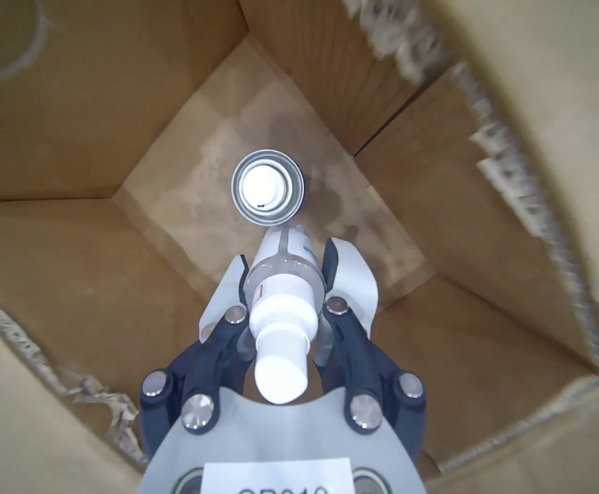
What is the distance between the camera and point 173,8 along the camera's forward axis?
126 mm

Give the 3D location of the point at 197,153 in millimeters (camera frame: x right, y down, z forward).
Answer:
(-97, -92, 226)

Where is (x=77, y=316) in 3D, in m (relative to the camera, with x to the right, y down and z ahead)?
(-0.147, 0.049, 0.149)

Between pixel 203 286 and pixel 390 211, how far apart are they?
216 mm

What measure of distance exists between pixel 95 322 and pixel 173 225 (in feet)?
0.39

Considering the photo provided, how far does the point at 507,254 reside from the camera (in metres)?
0.09

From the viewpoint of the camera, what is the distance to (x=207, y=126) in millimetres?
218

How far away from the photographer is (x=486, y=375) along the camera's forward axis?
0.393 feet

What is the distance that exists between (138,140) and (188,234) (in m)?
0.10

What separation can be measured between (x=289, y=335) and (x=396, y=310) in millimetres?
192

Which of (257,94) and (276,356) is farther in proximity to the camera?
(257,94)

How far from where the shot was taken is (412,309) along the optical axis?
210 millimetres

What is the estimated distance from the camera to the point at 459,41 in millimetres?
58

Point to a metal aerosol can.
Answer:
(268, 187)

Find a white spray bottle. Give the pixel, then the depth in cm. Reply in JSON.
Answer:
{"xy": [280, 300], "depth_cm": 7.9}

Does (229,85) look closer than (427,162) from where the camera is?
No

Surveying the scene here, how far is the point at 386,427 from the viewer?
0.190 feet

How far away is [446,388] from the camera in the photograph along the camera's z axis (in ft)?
0.43

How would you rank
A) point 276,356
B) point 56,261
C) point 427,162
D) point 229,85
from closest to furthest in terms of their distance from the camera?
point 276,356, point 427,162, point 56,261, point 229,85
